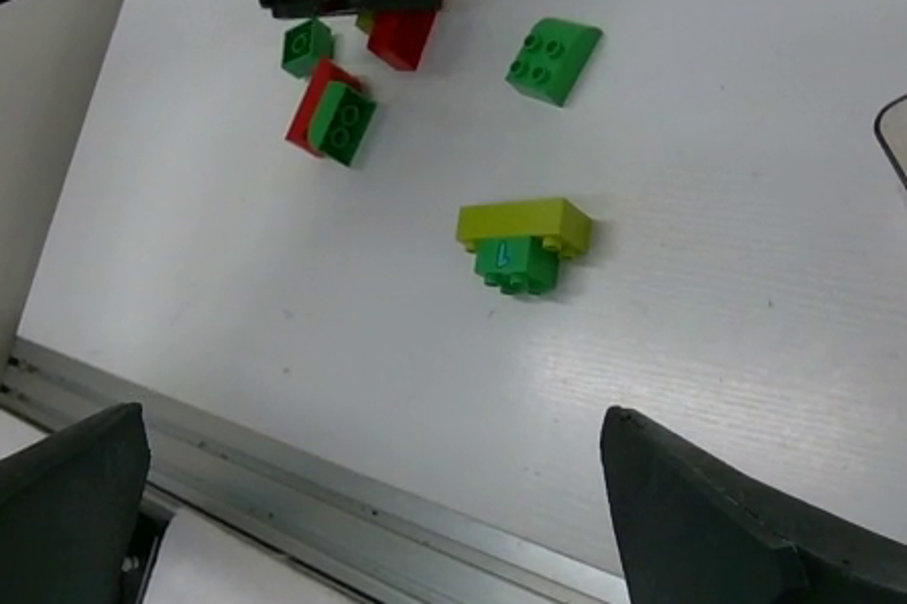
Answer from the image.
To grasp the green brick at <550, 64>, what opening width is needed? Measure in millimeters. A rough figure will do. Number only. -> 36
